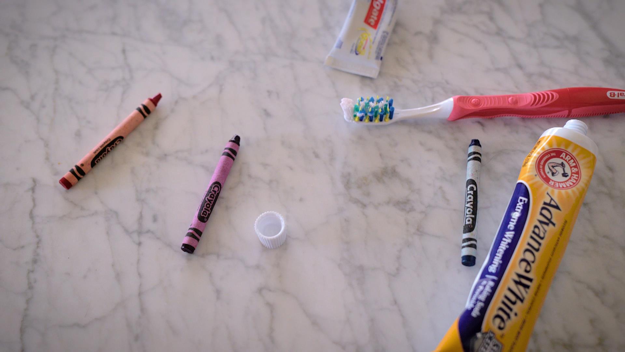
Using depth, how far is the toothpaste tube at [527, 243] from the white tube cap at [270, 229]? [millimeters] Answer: Roughly 165 millimeters.
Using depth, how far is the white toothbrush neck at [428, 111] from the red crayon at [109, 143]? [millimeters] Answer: Roughly 239 millimeters.
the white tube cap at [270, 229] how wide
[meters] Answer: Approximately 0.02 meters.
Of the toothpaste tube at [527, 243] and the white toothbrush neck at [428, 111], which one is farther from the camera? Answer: I'd go with the white toothbrush neck.
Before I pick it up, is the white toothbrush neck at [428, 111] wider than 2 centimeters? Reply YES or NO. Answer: NO.
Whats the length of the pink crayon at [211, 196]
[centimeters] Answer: Roughly 9 centimeters.
